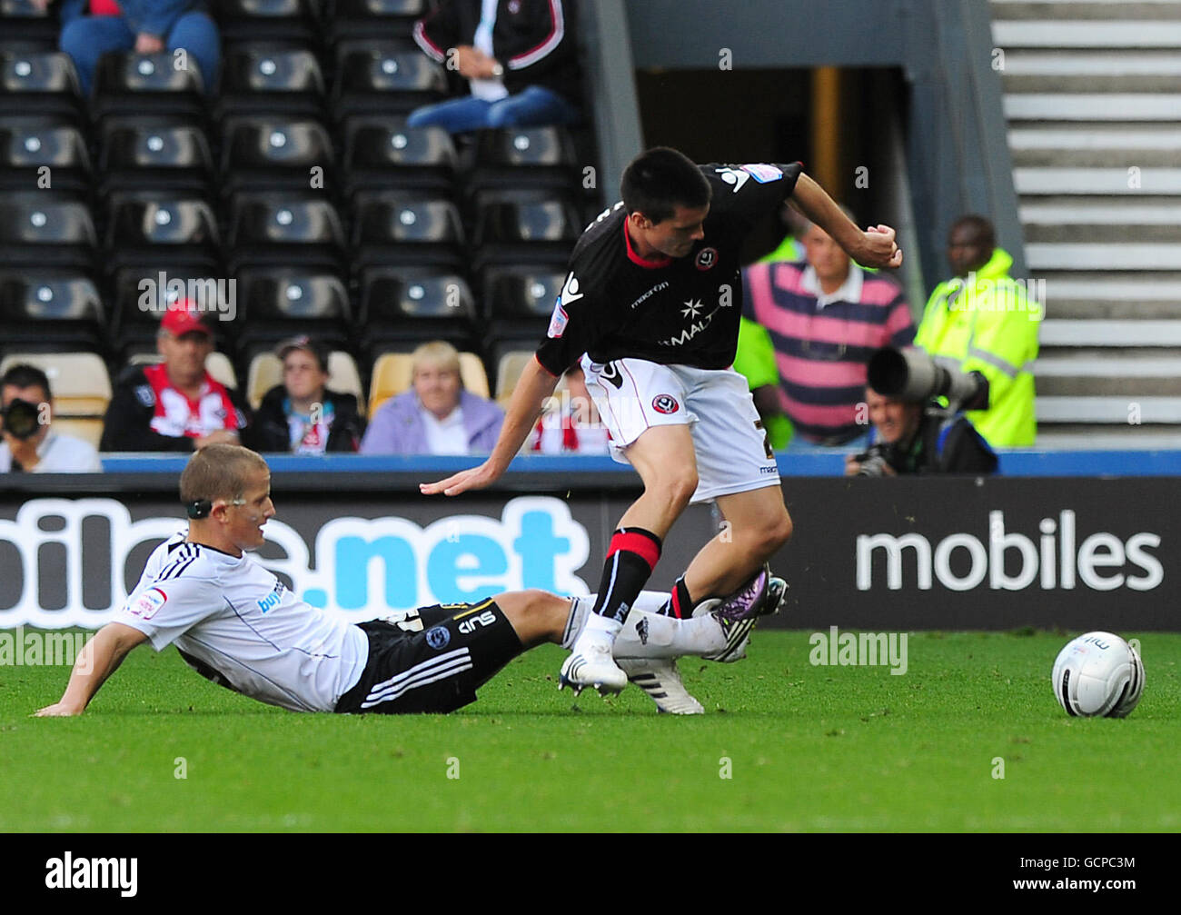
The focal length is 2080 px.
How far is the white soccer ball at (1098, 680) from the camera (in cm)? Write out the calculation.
Edge pixels: (1051, 674), (1145, 674)
True size ≈ 29.1 cm
Size in the image = 1145 - 1051 = 94 px
Depth = focal length * true size / size in the image = 2080 * 29.1 / 94 = 643.9 cm
